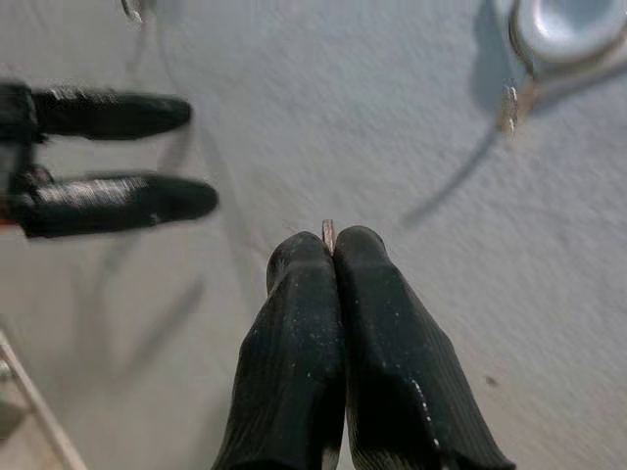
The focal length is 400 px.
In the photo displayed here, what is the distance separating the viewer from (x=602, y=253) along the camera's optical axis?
4.84 inches

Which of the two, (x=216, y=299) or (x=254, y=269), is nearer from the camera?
(x=254, y=269)

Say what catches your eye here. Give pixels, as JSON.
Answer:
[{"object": "keys", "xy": [329, 233]}]

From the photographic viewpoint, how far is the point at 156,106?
0.24 m

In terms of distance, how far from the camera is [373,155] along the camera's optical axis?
0.17 meters

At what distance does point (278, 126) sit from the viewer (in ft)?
0.68

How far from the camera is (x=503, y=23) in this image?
0.12m

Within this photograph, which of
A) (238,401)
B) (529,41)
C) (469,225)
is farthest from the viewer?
(469,225)

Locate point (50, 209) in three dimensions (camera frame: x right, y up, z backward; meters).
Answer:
(-0.106, 0.008, -0.160)

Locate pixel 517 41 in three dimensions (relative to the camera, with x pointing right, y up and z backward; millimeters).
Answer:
(63, 58, -121)

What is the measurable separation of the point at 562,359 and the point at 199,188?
186 millimetres

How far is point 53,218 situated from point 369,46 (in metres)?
0.14

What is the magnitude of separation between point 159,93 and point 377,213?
0.18m

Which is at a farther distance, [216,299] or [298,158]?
[216,299]

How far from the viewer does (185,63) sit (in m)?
0.24

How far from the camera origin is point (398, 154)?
0.16m

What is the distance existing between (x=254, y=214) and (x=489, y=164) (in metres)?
0.14

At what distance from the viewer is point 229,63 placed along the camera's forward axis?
216 millimetres
